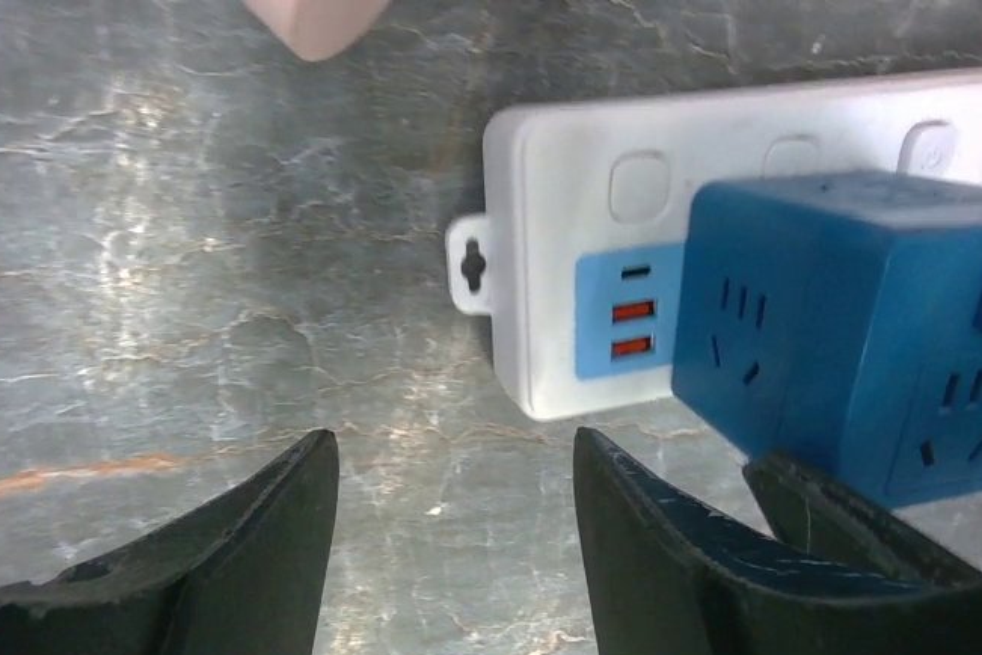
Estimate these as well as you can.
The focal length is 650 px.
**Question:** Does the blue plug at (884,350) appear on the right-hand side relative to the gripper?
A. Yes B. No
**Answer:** A

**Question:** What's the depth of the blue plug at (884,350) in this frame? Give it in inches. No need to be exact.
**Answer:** 5 inches

